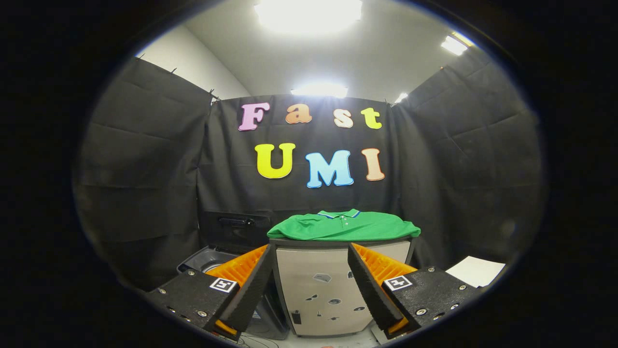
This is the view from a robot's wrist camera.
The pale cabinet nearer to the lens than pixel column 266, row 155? yep
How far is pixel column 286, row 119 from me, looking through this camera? 127.6 centimeters from the camera.
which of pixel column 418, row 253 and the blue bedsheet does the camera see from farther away The camera can't see the blue bedsheet from here.
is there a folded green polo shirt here yep
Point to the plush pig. No plush pig in view, so I can't say.
